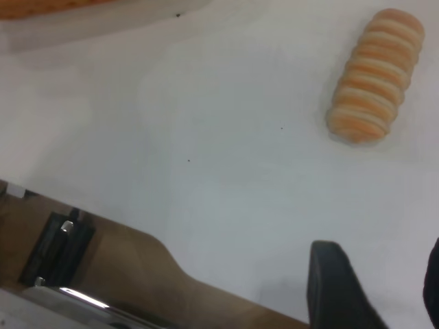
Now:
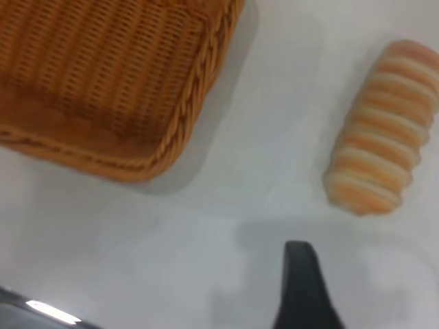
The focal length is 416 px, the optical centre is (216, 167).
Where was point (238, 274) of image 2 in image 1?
[257, 195]
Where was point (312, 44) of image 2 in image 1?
[315, 16]
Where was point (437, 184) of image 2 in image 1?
[420, 123]
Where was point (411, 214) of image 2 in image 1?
[400, 146]
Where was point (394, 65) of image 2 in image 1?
[381, 25]
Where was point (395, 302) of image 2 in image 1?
[388, 216]
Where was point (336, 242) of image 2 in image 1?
[338, 169]
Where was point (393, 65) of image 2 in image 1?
[380, 25]
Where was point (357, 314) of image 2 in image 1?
[356, 226]
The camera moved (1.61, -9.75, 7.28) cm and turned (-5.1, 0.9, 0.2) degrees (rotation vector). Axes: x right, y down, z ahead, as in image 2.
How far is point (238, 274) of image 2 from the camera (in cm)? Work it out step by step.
Same point in image 1: (257, 195)
Lens distortion: small
Without the rotation = (257, 195) rotated by (5.1, -0.9, -0.2) degrees = (250, 158)
Shift in y = 158 - 274 = -116 px
Pixels from centre = 158 - 167 = -9 px
Depth = (focal length * move down - pixels from centre * move ahead) / shift = (416 * (-9.75) - (-9) * 7.28) / (-116) = (-4056 - (-65.52)) / (-116) = -3990.48 / (-116) = 34.4 cm
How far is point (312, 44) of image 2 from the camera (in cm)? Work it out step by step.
Same point in image 1: (315, 16)
Lens distortion: small
Without the rotation = (315, 16) rotated by (5.1, -0.9, -0.2) degrees = (311, -27)
Shift in y = -27 - 44 = -71 px
Pixels from centre = -27 - 167 = -194 px
Depth = (focal length * move down - pixels from centre * move ahead) / shift = (416 * (-9.75) - (-194) * 7.28) / (-71) = (-4056 - (-1412.32)) / (-71) = -2643.68 / (-71) = 37.2 cm
